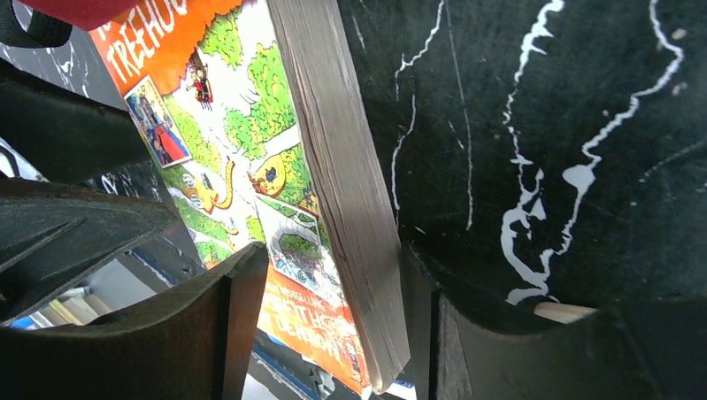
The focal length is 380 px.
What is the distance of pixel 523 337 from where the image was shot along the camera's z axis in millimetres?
45

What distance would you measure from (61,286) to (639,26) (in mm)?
216

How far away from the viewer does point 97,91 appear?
10.25 inches

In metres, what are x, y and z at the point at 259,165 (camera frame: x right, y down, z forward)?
(-0.033, -0.012, 0.135)

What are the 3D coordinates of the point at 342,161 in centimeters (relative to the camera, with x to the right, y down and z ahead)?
(-0.3, -1.2, 12.3)

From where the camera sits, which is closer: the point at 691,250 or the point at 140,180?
the point at 691,250

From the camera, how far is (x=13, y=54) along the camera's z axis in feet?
1.088

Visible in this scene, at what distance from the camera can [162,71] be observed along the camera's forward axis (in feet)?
0.486

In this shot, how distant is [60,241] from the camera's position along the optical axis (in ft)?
0.513

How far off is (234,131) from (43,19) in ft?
0.547

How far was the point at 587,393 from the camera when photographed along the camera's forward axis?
0.128 ft

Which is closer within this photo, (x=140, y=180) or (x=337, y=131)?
(x=337, y=131)

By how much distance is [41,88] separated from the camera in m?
0.187

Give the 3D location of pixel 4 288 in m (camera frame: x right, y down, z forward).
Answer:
(-0.146, 0.037, 0.158)

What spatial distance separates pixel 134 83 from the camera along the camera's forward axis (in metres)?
0.168

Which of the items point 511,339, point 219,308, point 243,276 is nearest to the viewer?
point 511,339

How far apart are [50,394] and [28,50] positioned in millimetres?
372

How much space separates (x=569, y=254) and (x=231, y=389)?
0.103 metres

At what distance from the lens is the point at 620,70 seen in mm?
85

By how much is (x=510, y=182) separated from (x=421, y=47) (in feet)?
0.154

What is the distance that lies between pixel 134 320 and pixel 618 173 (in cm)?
11.3

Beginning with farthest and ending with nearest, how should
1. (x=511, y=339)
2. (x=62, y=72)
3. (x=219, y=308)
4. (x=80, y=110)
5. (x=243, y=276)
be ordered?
(x=62, y=72), (x=80, y=110), (x=243, y=276), (x=219, y=308), (x=511, y=339)

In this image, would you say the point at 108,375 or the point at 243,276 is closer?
the point at 108,375
